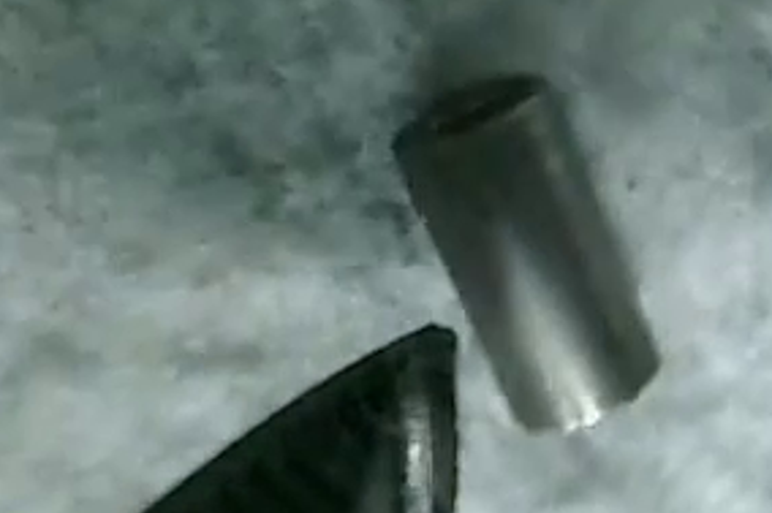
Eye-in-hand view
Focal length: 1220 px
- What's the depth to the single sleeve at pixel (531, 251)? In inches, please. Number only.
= 5.0
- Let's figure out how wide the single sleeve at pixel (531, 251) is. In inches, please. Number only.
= 0.7
